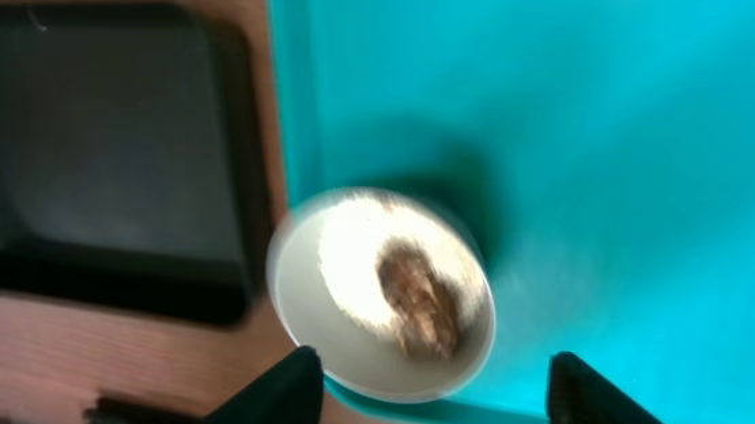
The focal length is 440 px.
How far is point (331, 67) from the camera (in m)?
0.237
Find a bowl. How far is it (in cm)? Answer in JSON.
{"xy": [363, 362], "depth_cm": 26.5}
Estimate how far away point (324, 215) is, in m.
0.236
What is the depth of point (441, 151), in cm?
24.0
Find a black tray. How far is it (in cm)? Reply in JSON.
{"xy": [133, 207], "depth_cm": 30.2}
